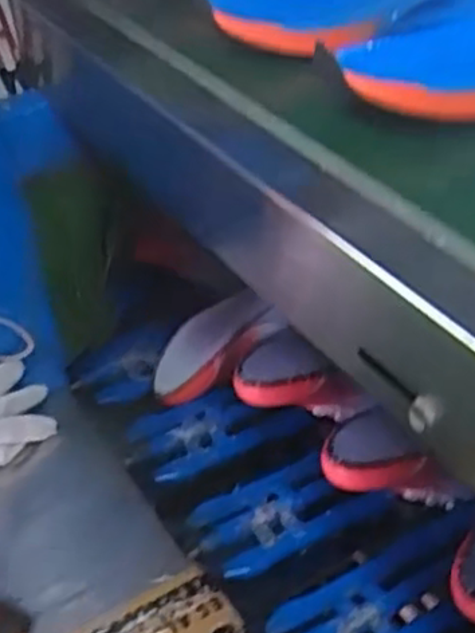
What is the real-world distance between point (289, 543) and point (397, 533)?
0.343 ft

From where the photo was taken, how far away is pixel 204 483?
83.4cm

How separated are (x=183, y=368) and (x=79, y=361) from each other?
0.12 m

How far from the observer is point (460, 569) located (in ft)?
2.01

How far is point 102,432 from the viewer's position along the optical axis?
35.06 inches

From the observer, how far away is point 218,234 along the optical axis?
21.13 inches

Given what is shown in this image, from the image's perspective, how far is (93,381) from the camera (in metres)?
0.95

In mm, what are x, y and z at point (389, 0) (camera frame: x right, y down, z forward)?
(105, -214, 611)

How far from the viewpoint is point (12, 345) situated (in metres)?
0.84

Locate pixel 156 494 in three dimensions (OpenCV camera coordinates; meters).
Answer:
(-0.079, 0.176, 0.825)

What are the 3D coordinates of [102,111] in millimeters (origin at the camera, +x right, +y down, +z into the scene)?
(-99, -147, 649)

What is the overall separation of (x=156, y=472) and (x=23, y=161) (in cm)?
31.8

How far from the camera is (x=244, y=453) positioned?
2.844 feet

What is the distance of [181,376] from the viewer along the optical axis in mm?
926

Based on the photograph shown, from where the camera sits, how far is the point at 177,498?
0.82 m
